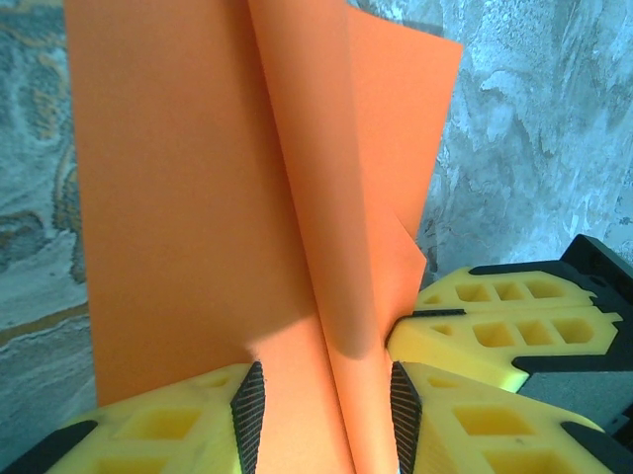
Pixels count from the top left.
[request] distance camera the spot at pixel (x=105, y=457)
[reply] 54 millimetres from the camera.
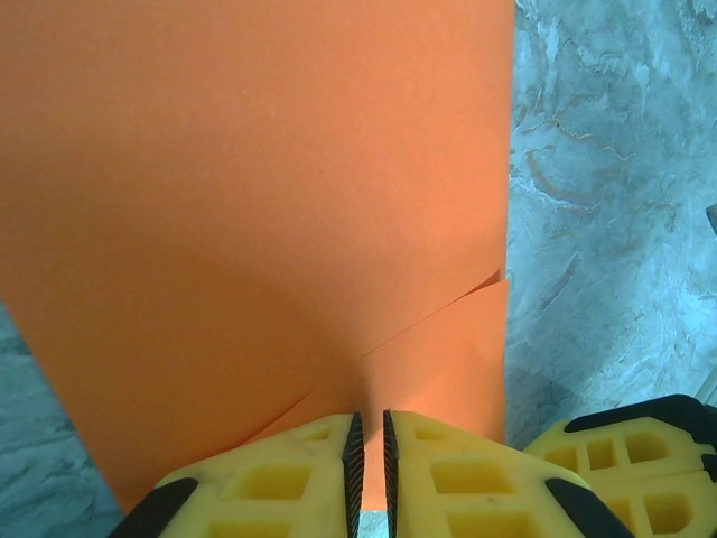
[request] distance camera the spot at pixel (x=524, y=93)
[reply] 105 millimetres from the camera.
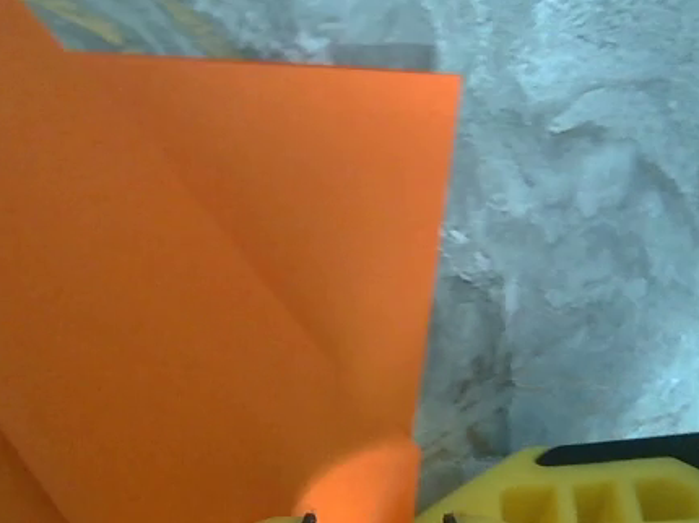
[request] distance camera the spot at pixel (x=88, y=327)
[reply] 66 millimetres from the camera.
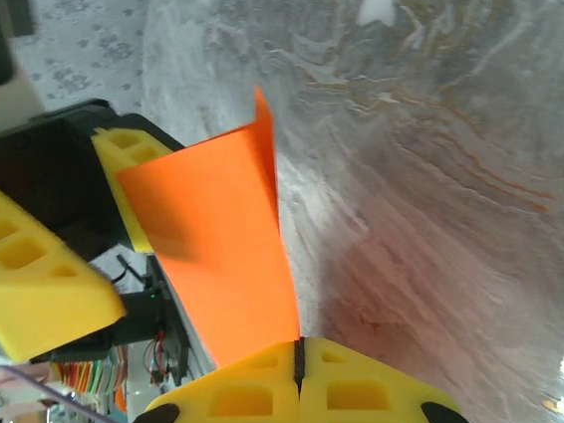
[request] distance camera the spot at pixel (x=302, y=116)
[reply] 200 millimetres from the camera.
